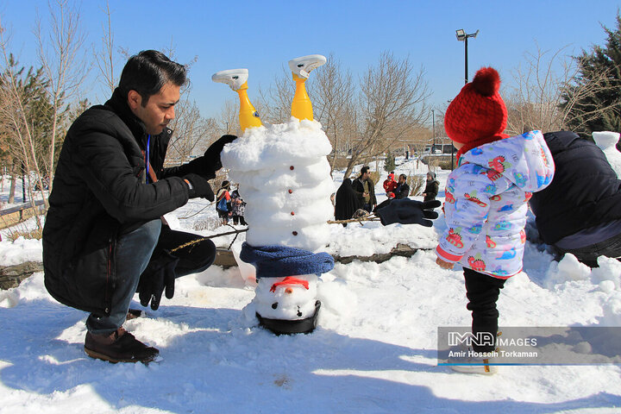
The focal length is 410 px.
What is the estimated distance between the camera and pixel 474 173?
6.52 feet

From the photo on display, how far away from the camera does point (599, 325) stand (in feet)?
7.94

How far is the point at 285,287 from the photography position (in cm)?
235

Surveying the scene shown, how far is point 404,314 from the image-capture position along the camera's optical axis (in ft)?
8.77

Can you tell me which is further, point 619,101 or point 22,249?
point 619,101

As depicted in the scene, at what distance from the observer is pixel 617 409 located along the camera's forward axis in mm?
1659

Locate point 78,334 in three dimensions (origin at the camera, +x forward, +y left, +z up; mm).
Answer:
(2447, 1399, -766)

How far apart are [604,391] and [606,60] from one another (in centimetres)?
1681

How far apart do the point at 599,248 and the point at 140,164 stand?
332 centimetres

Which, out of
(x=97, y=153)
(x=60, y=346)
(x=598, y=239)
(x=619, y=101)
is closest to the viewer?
(x=97, y=153)

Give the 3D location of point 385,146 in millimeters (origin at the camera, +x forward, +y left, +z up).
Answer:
(14266, -2648, 2134)

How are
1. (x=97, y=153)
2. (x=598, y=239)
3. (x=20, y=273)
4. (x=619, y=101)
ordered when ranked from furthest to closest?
(x=619, y=101), (x=20, y=273), (x=598, y=239), (x=97, y=153)

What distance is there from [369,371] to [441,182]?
922 inches

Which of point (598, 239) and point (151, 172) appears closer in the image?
point (151, 172)

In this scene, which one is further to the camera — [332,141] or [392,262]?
[332,141]

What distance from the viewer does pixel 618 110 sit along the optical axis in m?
12.7

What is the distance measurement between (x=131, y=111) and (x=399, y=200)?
5.18 ft

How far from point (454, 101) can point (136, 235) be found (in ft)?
5.92

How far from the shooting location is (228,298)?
3.16 m

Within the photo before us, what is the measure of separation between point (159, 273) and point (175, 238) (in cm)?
30

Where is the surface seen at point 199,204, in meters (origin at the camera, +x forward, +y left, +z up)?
(21.30, 5.81, 0.11)

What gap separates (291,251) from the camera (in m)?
2.35

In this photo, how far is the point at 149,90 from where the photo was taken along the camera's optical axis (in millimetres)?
2074
